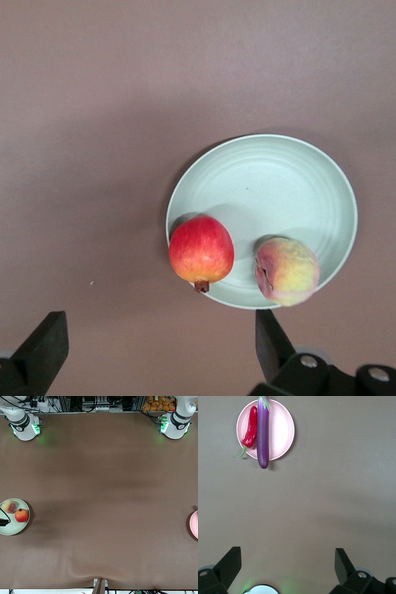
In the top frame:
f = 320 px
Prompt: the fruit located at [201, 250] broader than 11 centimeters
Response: no

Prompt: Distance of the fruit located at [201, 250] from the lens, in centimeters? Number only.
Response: 34.9

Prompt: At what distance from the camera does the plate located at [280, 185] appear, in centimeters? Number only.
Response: 38.3

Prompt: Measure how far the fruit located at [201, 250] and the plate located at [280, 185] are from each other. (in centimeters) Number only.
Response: 12.5

